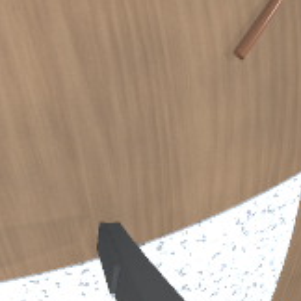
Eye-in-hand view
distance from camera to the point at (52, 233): 11.7 centimeters
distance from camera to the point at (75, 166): 10.8 centimeters
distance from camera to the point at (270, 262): 18.9 centimeters
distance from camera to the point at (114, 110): 10.6 centimeters
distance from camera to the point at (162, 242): 14.0 centimeters
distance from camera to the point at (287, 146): 15.0 centimeters
